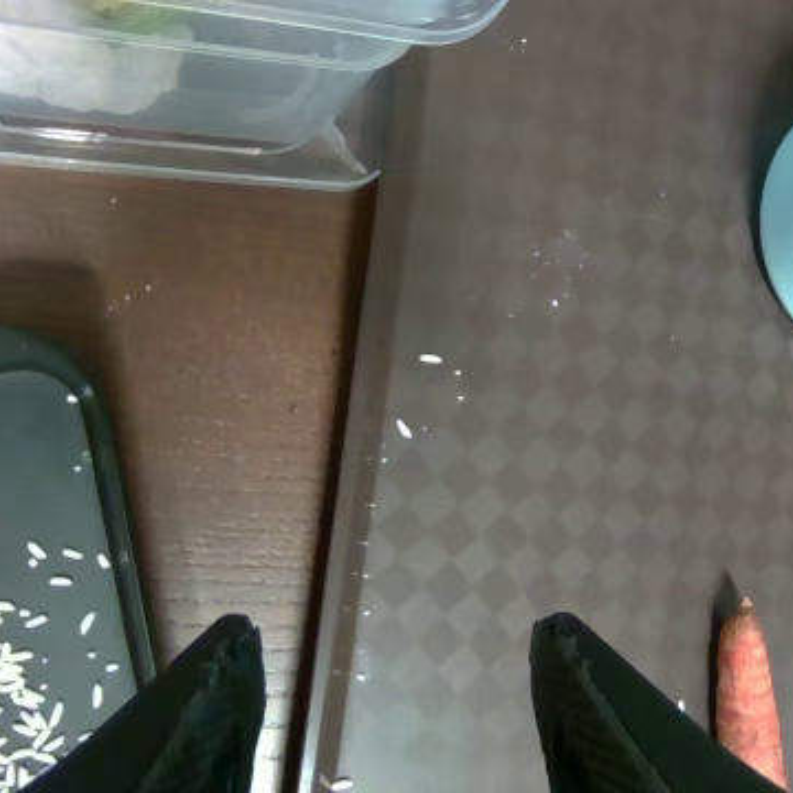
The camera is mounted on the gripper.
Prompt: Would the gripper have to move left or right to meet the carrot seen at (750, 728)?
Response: Right.

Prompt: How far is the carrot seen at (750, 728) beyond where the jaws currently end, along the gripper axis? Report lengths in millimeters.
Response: 99mm.

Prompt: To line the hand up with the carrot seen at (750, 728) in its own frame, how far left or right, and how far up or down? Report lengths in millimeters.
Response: Right: 125mm, down: 137mm.

